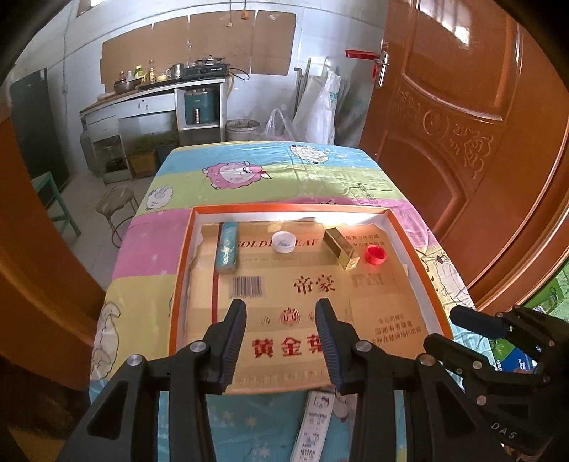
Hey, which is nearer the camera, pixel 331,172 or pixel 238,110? pixel 331,172
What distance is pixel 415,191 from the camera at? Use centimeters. 65.9
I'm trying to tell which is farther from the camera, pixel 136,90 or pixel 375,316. pixel 136,90
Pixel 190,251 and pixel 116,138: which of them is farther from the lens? pixel 116,138
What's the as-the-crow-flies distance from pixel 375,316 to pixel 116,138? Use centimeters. 198.1
